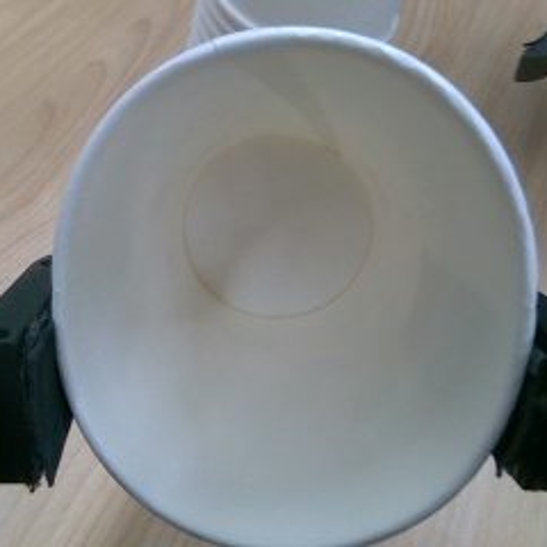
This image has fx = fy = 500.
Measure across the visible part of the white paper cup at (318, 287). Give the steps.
True span: about 7.3 cm
Edge pixels: (55, 287), (534, 287)
Apparent span = 534 - 55 = 479 px
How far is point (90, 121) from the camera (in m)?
0.257
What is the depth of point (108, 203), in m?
0.083
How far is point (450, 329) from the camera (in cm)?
8.6
